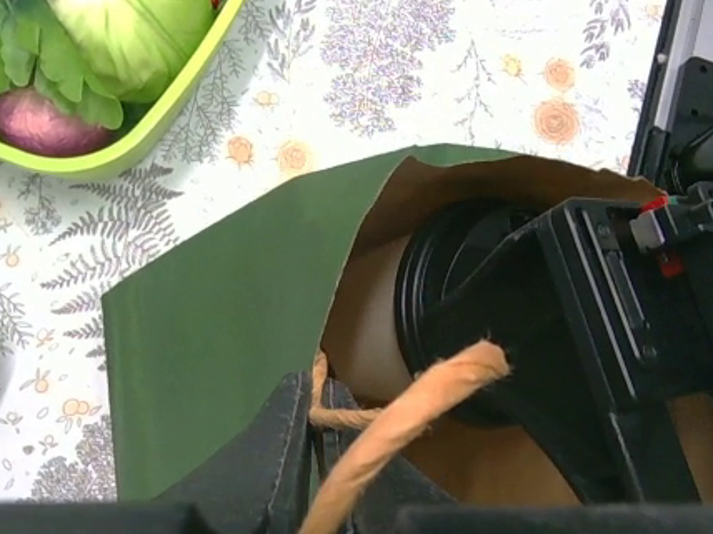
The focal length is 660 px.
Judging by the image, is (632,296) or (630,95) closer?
(632,296)

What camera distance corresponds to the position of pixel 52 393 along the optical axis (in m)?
0.412

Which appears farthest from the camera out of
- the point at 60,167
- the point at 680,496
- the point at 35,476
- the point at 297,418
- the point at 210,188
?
the point at 210,188

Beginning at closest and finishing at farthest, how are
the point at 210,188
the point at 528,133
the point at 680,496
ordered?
the point at 680,496 < the point at 210,188 < the point at 528,133

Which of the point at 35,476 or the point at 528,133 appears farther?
the point at 528,133

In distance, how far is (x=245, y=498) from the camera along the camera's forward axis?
0.078 m

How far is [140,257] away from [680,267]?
1.179ft

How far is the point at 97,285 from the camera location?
1.420ft

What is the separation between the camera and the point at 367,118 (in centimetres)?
49.5

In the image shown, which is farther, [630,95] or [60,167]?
[630,95]

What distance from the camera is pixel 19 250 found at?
0.432m

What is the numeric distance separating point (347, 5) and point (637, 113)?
24.2 cm

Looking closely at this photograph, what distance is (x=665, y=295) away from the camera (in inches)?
6.42

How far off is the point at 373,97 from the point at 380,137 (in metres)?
0.032

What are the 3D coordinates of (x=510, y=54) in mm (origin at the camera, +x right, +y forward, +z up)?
(119, 527, 165)

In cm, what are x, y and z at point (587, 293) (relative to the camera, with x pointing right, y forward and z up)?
(5.3, 15.2, -0.6)

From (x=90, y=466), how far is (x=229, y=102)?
10.69 inches

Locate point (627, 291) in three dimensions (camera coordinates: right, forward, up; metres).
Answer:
(0.063, 0.155, -0.006)

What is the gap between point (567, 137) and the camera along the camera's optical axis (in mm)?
516

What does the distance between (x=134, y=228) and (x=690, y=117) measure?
0.431 meters

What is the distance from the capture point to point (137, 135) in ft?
1.251

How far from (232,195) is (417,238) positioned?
0.256 meters

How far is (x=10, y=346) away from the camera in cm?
41.5
